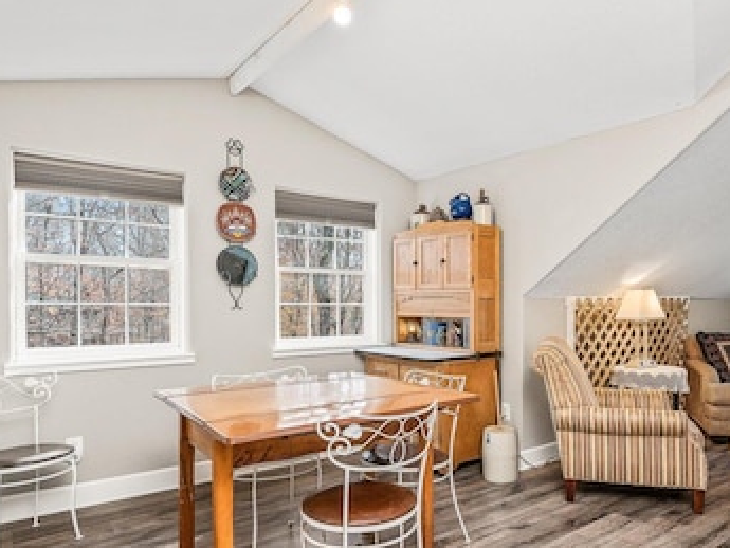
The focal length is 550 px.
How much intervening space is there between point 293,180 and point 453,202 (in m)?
1.23

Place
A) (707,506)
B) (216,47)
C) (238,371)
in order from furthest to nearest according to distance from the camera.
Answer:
(238,371) → (216,47) → (707,506)

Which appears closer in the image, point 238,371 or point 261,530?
point 261,530

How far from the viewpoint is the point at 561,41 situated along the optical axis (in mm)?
2780

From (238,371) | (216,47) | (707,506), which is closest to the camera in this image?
(707,506)

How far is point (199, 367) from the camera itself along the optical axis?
158 inches

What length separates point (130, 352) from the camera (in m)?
3.93

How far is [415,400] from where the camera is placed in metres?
2.45

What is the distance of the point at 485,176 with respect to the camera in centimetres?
427

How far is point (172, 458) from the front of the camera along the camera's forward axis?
385 cm

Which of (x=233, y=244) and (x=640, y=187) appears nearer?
(x=640, y=187)

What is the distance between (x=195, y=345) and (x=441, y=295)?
174 cm

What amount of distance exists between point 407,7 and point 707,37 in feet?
4.94

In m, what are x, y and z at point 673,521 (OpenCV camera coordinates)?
(1.69, 1.35, 2.69)

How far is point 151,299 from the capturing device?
404 cm

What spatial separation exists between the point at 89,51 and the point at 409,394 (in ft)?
8.15

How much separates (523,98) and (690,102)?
981 millimetres

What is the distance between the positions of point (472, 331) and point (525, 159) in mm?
1327

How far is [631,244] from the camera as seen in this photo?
3.74m

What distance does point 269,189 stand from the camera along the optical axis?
428cm

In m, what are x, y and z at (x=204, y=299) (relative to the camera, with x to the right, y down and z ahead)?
(-1.04, 0.18, 4.04)

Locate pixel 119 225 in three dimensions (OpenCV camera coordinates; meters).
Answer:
(-1.52, -0.30, 3.96)

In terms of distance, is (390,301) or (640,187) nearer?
(640,187)
